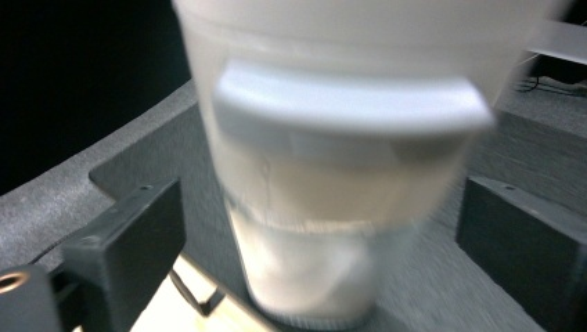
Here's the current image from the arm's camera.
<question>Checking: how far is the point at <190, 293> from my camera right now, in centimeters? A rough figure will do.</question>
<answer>32</answer>
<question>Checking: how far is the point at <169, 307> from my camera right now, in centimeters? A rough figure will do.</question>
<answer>32</answer>
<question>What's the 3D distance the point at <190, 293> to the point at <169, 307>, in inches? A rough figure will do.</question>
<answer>1</answer>
